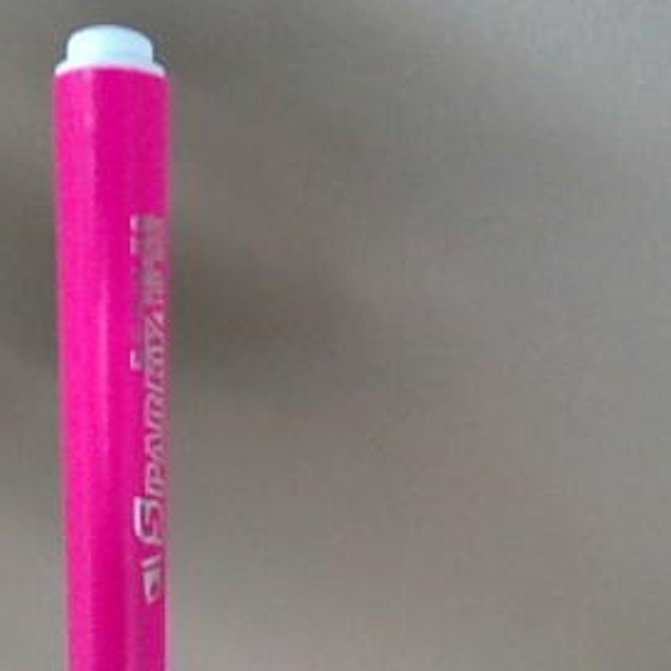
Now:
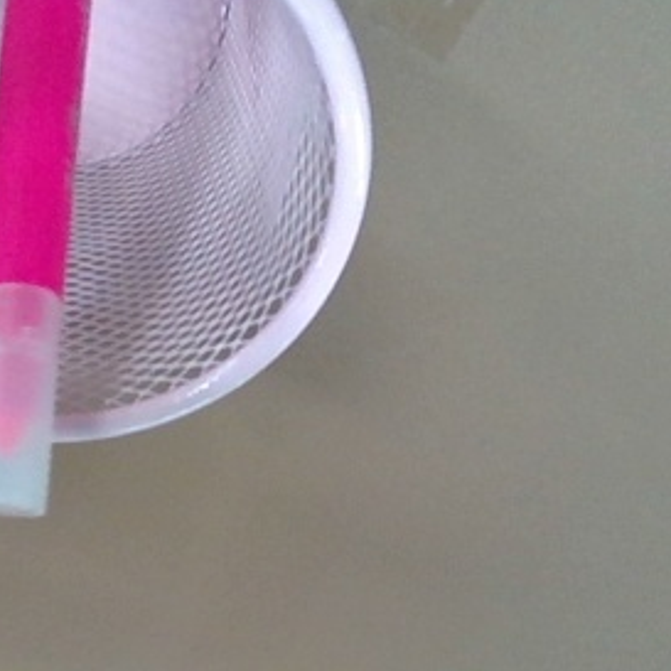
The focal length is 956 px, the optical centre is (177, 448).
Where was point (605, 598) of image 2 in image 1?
[583, 428]
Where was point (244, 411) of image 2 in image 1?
hidden
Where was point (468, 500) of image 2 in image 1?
[391, 255]
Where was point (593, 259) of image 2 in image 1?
out of view
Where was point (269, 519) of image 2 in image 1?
[183, 259]
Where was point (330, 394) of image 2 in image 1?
[221, 95]
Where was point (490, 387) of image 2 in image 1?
[387, 96]
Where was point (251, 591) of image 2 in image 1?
[178, 357]
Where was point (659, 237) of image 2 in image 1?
out of view
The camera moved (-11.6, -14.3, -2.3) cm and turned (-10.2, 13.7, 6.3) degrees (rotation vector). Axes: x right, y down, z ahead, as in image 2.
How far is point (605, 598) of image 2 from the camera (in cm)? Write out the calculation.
In image 1: (583, 428)
Lens distortion: small
With the camera's turn undone = (583, 428) rotated by (10.2, -13.7, -6.3) degrees = (326, 231)
Shift in y = 231 - 598 = -367 px
Pixels from centre = 231 - 448 = -217 px
Depth = (focal length * move down - pixels from centre * move ahead) / shift = (956 * (-14.3) - (-217) * (-2.3)) / (-367) = (-13670.8 - 499.1) / (-367) = -14169.9 / (-367) = 38.6 cm
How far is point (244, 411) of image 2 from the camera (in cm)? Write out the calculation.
In image 1: hidden, so can't triangulate
Estimated depth: about 29.2 cm
